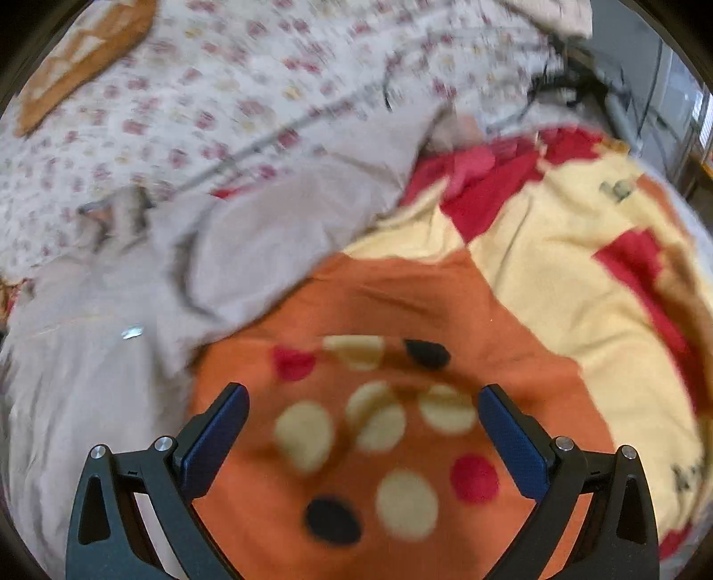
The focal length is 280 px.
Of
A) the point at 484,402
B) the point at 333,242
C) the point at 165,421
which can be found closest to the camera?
the point at 484,402

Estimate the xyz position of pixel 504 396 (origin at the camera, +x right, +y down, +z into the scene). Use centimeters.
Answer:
(5.4, 3.4, 9.0)

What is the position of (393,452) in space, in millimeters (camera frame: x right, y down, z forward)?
(16, 73, 123)

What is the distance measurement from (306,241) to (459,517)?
0.653 ft

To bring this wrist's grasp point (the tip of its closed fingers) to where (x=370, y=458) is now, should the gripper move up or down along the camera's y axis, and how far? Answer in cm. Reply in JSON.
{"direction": "down", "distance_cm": 3.9}

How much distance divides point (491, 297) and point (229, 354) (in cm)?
19.1

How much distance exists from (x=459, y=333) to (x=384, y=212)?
0.402 ft

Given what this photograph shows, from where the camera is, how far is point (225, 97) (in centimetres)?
24.1

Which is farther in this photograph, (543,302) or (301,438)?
(543,302)

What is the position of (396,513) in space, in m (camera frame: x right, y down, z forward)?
(0.017, 0.102, 0.105)

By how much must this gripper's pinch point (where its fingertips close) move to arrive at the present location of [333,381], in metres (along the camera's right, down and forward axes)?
(-0.016, 0.004, 0.014)

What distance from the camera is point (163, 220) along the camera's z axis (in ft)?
0.72

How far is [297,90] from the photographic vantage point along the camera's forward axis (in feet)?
0.84

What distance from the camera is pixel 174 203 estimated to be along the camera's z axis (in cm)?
24.0

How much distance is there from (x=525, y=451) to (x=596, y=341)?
115 millimetres

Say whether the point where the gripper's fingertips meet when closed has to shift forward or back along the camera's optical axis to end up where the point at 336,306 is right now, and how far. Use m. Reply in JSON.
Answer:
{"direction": "forward", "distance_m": 0.050}

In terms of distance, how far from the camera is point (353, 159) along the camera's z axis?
242 millimetres

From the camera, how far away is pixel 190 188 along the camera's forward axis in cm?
27.9

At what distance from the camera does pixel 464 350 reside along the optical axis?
17.0cm

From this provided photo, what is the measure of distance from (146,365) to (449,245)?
9.93 inches

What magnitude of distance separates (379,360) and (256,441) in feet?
0.26

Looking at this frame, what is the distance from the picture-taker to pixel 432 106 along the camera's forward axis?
0.20m

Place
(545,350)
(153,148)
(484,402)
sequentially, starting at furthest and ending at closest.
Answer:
(153,148) → (545,350) → (484,402)

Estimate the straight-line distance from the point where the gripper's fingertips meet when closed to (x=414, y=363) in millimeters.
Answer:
29

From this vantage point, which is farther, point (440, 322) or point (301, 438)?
point (440, 322)

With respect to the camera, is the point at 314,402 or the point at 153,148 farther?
the point at 153,148

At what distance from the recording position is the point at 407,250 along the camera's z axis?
0.23 metres
